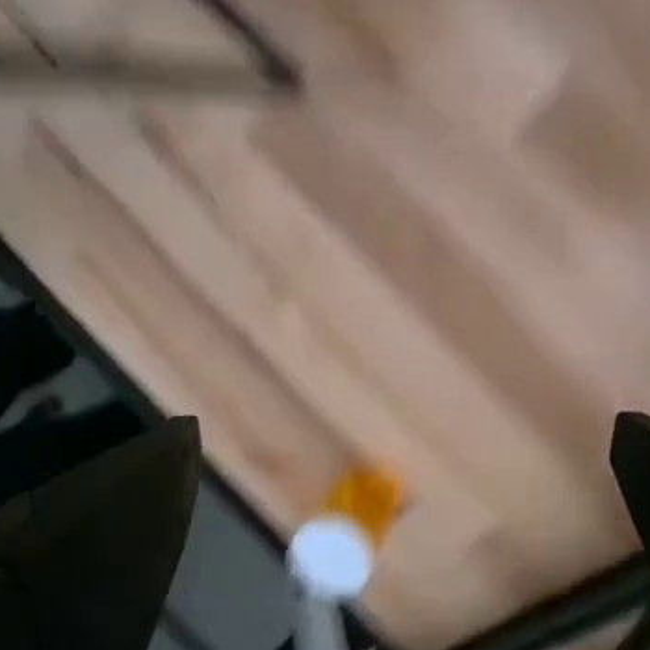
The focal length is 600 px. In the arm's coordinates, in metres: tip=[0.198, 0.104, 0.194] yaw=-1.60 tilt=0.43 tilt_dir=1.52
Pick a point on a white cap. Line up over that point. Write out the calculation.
White cap: pixel (329, 558)
Spot straight below the gripper: (562, 239)
Gap right in the picture: about -0.088 m
Gap up in the picture: about -0.160 m
Picture right, in the arm's axes = (cos(yaw), sin(yaw)) = (cos(-1.60), sin(-1.60)) = (-0.029, -1.000)
Picture up, in the arm's axes = (-sin(yaw), cos(yaw)) = (1.000, -0.029)
Move = gap right * picture right + gap up * picture up = -0.088 * (-0.029, -1.000) + (-0.160) * (1.000, -0.029) = (-0.157, 0.093) m
New position = tip + move = (0.198, 0.104) + (-0.157, 0.093) = (0.041, 0.197) m
Length of the move = sqrt((-0.157)^2 + 0.093^2) = 0.182 m
Lined up before moving (within 0.02 m)? 0.182 >= 0.02, so no
